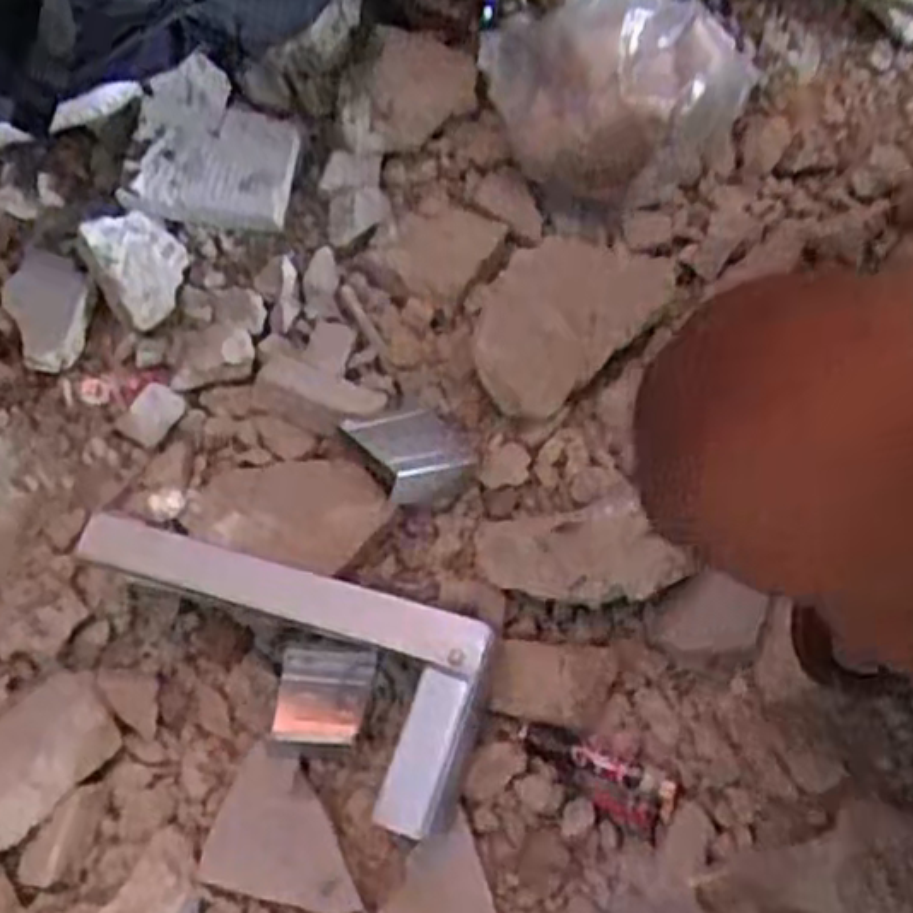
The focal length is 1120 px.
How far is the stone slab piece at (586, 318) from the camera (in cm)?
87.8
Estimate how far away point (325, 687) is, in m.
0.819
